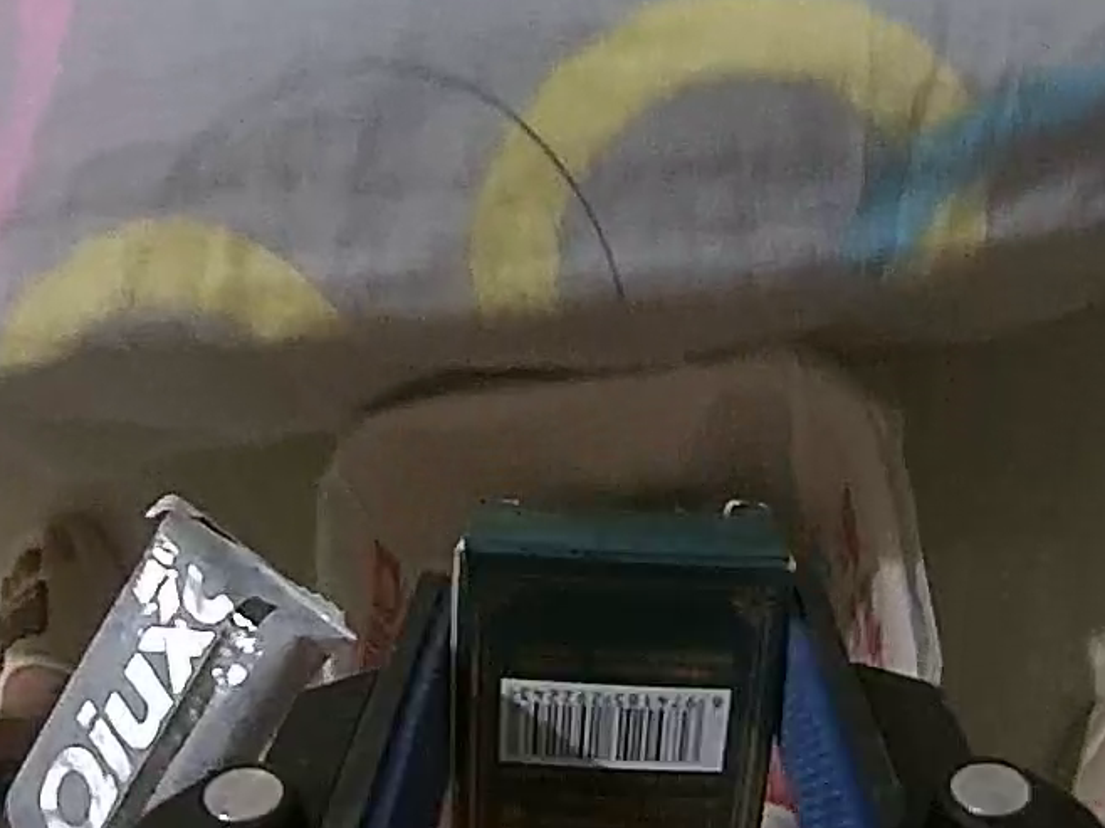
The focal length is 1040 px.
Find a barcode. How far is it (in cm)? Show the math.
Location: (551, 721)
Endpoints: (501, 721), (727, 732)
Apparent size = √((727 − 501)² + (732 − 721)²) = 226 px
Real size ≈ 2.5 cm
Depth = focal length × real size ÷ apparent size = 1040 × 2.5 ÷ 226 = 11.5 cm
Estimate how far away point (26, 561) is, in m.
0.619
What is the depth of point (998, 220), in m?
0.202
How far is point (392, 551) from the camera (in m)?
0.448
